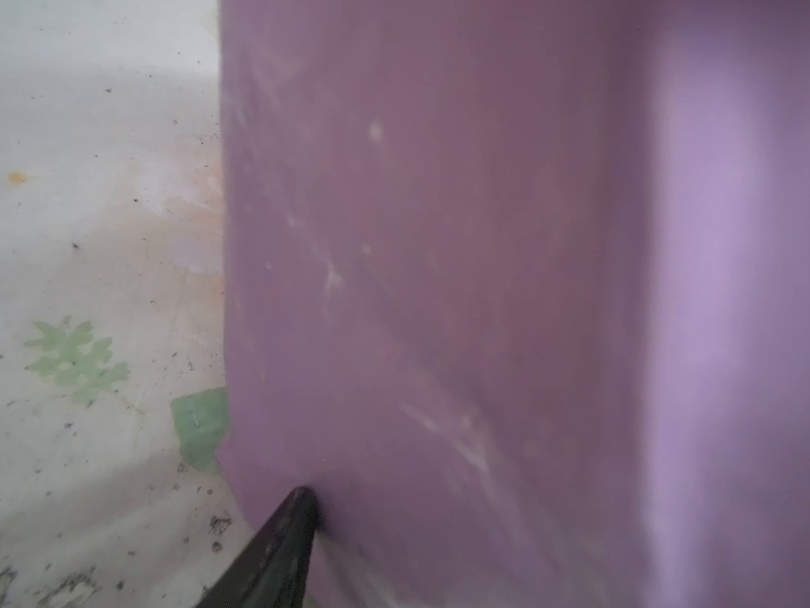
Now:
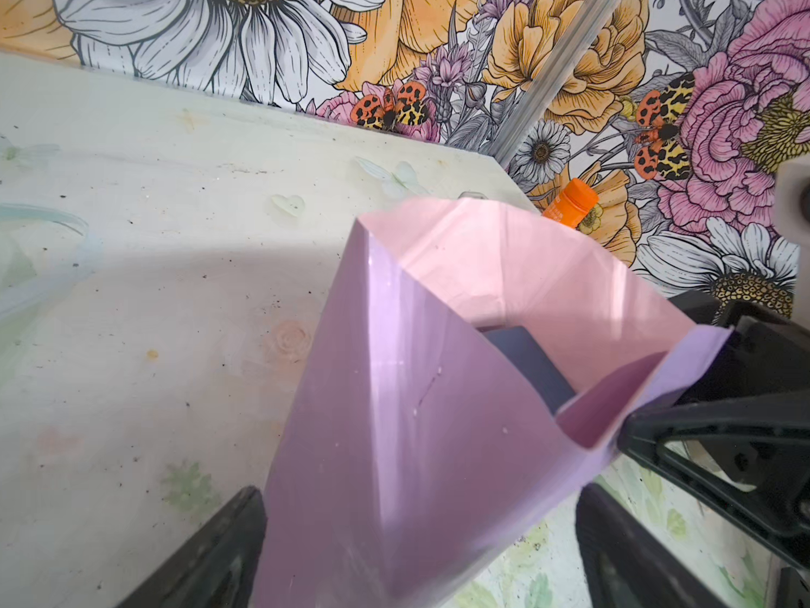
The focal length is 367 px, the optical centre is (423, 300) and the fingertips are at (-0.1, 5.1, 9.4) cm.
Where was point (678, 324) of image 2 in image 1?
out of view
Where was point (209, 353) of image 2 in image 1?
[113, 184]
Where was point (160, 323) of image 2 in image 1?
[32, 139]
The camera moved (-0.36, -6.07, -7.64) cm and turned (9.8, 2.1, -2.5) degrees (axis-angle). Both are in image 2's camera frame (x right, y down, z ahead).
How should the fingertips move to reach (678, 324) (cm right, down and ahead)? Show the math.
Same point in image 1: out of view, so can't triangulate
Depth by eye ≈ 17.2 cm
Right of the camera ≈ 12.1 cm
Down from the camera ≈ 1.1 cm
From the fingertips = (right, down, depth) - fingertips = (12.1, 1.1, 17.2) - (-0.1, 5.1, 9.4) = (12.2, -4.0, 7.8) cm
Between the fingers? no
